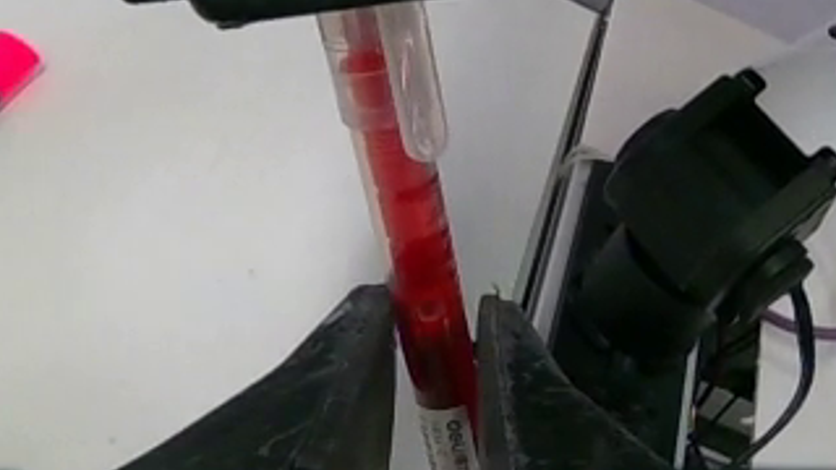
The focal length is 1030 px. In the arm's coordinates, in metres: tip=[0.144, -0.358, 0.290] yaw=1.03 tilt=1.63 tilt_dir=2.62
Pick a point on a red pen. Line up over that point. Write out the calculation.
Red pen: at (382, 63)
Going straight down, the gripper lands at: (431, 319)
Gap right in the picture ≈ -0.020 m
Gap up in the picture ≈ 0.003 m
Picture right, in the arm's axes = (cos(yaw), sin(yaw)) = (cos(1.03), sin(1.03)) = (0.515, 0.857)
Picture up, in the arm's axes = (-sin(yaw), cos(yaw)) = (-0.857, 0.515)
Move = gap right × picture right + gap up × picture up = -0.020 × (0.515, 0.857) + 0.003 × (-0.857, 0.515) = (-0.013, -0.016) m
New position = tip + move = (0.144, -0.358) + (-0.013, -0.016) = (0.131, -0.374) m
Length of the move = √((-0.013)² + (-0.016)²) = 0.021 m
Lined up before moving (within 0.02 m)? 0.021 ≥ 0.02, so no
